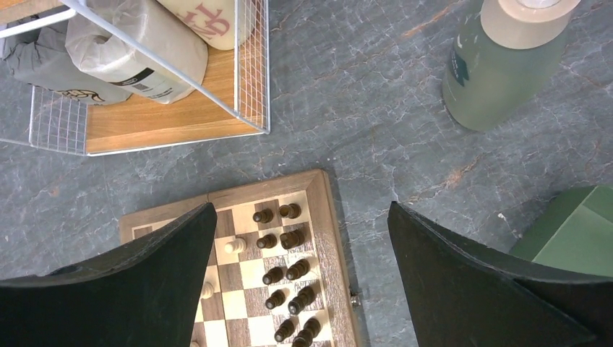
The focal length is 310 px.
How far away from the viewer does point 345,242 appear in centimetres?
34.7

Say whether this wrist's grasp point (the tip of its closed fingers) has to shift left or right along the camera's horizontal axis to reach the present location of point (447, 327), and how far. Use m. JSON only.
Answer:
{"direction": "right", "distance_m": 0.043}

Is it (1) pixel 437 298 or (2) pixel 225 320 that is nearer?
(1) pixel 437 298

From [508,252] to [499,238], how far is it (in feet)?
0.048

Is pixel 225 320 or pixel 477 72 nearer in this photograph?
pixel 477 72

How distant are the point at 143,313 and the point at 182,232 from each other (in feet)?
0.102

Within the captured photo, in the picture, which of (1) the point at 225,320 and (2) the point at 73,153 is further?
(2) the point at 73,153

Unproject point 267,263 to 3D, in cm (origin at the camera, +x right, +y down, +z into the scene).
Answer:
(-4.2, 9.9, 34.5)

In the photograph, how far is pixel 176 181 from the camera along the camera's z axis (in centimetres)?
42.3

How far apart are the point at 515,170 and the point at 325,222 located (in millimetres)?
195

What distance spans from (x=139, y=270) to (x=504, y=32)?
0.713ft

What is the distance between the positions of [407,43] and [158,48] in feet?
0.895

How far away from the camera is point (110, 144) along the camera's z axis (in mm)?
448

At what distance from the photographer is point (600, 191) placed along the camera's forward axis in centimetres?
24.6

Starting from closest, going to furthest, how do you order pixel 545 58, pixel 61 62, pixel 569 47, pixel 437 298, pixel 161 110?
1. pixel 437 298
2. pixel 545 58
3. pixel 569 47
4. pixel 61 62
5. pixel 161 110

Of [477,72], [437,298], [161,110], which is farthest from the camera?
[161,110]

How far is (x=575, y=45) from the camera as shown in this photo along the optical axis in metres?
0.301

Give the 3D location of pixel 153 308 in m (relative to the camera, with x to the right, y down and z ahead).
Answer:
(-0.043, 0.038, 0.088)

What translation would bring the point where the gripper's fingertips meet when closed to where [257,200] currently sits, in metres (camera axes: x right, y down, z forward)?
(-0.052, 0.012, 0.206)

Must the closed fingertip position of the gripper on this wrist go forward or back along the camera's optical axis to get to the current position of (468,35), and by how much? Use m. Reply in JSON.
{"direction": "forward", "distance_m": 0.063}

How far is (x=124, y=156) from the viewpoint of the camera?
45.5cm

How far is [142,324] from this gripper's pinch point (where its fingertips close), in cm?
8.2

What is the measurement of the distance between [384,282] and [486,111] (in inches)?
7.63

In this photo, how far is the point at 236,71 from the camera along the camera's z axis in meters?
0.316

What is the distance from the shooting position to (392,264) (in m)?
0.330

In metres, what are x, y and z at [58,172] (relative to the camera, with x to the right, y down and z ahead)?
(-0.394, -0.003, 0.492)

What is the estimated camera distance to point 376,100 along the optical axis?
0.353 m
